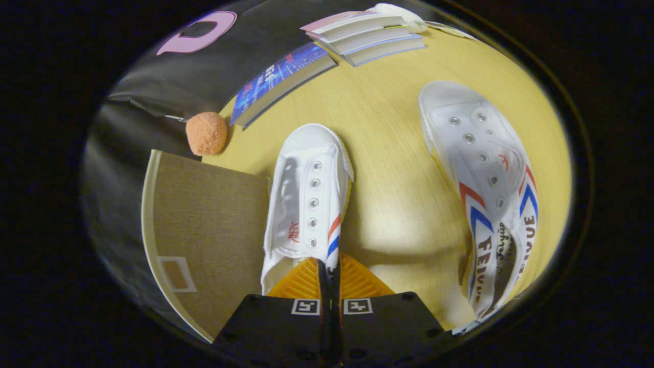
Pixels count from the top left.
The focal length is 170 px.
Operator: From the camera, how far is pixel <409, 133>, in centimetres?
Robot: 15.0 centimetres
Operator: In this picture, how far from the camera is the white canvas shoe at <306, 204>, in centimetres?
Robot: 14.9 centimetres
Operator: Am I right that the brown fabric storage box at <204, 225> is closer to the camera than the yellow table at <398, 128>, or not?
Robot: yes
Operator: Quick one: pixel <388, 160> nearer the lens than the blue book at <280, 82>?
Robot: yes
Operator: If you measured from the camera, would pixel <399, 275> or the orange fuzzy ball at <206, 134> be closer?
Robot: pixel <399, 275>
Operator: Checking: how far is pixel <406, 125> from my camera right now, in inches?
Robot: 6.0 inches
